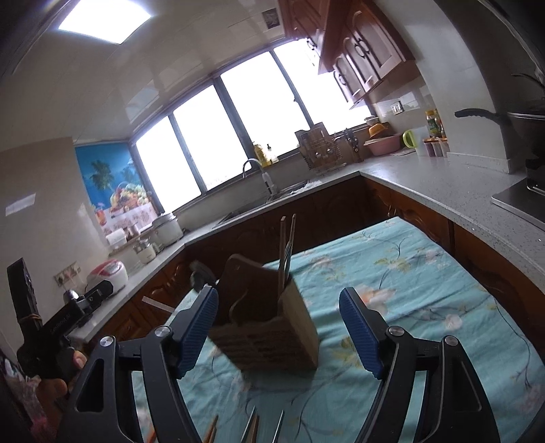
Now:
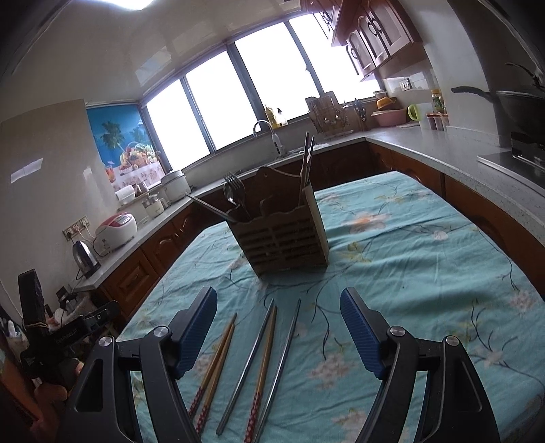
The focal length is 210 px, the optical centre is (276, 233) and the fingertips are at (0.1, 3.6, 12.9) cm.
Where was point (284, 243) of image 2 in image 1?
[264, 349]
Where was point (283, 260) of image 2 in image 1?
[266, 362]
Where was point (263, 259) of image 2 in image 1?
[243, 359]
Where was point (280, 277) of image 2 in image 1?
[264, 376]
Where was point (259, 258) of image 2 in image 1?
[239, 358]
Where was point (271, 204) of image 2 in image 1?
[247, 303]
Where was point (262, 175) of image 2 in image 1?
[235, 266]
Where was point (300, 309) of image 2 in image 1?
[284, 422]
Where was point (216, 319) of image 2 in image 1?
[198, 417]
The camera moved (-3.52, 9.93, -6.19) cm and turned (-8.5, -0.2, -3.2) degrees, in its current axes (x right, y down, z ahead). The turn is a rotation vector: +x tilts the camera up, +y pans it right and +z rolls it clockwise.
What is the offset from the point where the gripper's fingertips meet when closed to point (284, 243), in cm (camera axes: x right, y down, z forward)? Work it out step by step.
Same point in image 1: (264, 349)
Lens distortion: too large to triangulate
Depth ≈ 33.0 cm
Right of the camera = (x - centre x) × depth / focal length = (284 - 276) × 33.0 / 210 = 1.3 cm
Down from the camera = (y - centre y) × depth / focal length = (243 - 233) × 33.0 / 210 = 1.6 cm
Offset = (right, down, depth) - fingertips = (1.3, 1.6, 33.0) - (0.1, 3.6, 12.9) = (1.2, -2.0, 20.1) cm
Between the fingers? no
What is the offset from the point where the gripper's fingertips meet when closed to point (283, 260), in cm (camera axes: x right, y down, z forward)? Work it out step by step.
Same point in image 1: (266, 362)
Lens distortion: too large to triangulate
Depth ≈ 34.8 cm
Right of the camera = (x - centre x) × depth / focal length = (283 - 276) × 34.8 / 210 = 1.2 cm
Down from the camera = (y - centre y) × depth / focal length = (260 - 233) × 34.8 / 210 = 4.5 cm
Offset = (right, down, depth) - fingertips = (1.2, 4.5, 34.8) - (0.1, 3.6, 12.9) = (1.1, 0.9, 21.9) cm
Between the fingers? no
